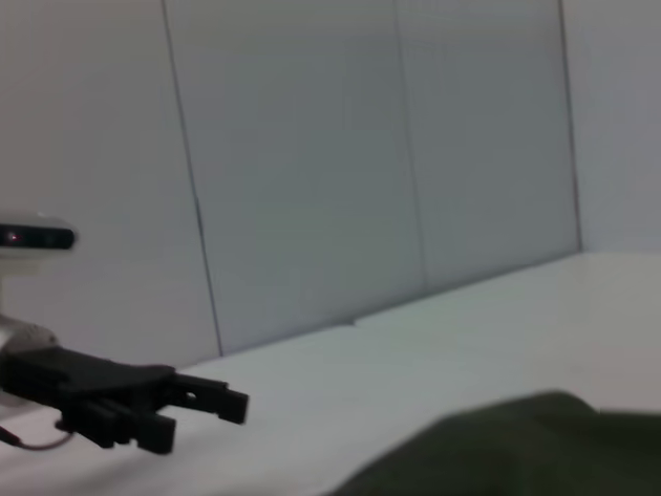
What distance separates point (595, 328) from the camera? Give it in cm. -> Looks like 76.1 cm.
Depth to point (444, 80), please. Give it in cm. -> Somewhere near 109.5 cm.
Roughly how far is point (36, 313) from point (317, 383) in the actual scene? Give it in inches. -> Around 13.9 in.
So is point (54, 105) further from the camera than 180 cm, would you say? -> no
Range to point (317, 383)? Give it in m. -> Around 0.712 m.
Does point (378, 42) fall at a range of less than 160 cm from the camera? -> yes
